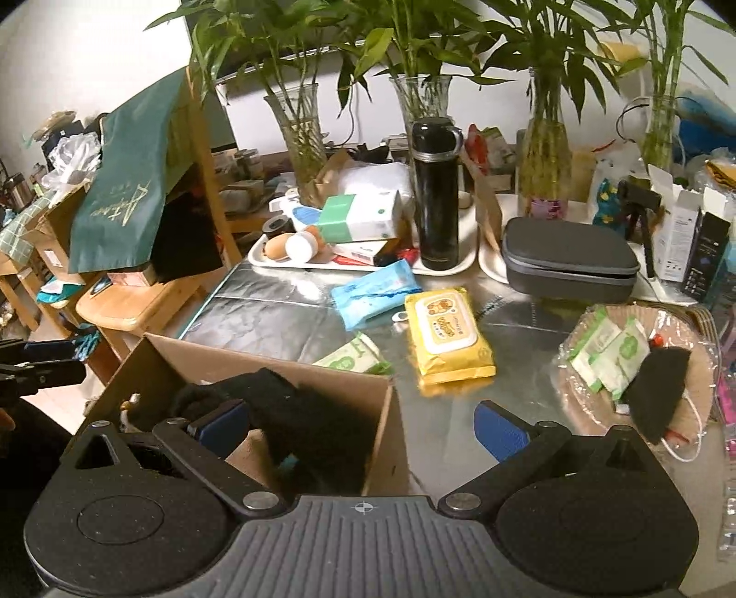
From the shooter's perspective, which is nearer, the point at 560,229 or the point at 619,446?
the point at 619,446

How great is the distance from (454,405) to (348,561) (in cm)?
36.4

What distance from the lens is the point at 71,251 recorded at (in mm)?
734

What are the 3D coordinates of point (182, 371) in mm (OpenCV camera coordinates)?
(-184, 53, 313)

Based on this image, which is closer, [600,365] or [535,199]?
[600,365]

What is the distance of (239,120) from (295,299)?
1.053m

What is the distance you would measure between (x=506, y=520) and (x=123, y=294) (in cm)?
95.5

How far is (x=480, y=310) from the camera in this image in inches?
18.72

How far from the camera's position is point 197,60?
0.449 meters

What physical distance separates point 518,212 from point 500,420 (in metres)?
0.617

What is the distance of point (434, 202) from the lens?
1.543 ft

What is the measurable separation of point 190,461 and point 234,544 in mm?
30

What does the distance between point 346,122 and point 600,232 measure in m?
0.959

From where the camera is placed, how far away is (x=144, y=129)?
687mm

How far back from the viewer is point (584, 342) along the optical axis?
363mm

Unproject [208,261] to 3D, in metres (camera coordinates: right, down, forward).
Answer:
(-0.398, -0.148, 0.805)

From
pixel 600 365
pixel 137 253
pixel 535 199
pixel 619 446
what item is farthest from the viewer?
pixel 137 253

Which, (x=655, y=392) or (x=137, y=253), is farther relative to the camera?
(x=137, y=253)

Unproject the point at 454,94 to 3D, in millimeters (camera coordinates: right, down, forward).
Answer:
(275, -693, 874)

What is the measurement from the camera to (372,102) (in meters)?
1.009

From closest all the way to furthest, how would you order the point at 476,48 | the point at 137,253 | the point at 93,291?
1. the point at 476,48
2. the point at 137,253
3. the point at 93,291

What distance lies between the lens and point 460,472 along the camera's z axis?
1.075 ft

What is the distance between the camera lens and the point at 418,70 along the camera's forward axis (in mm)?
444
